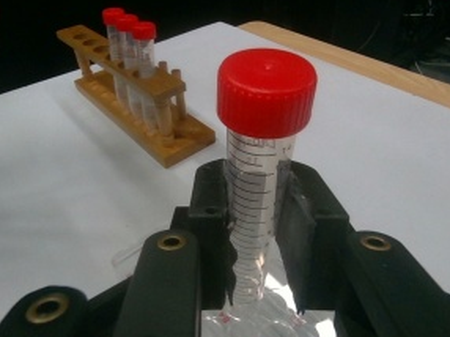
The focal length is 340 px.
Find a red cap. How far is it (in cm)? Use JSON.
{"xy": [268, 77], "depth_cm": 5.6}
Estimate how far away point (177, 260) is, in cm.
6.6
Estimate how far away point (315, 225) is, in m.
0.072
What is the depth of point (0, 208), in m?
0.326
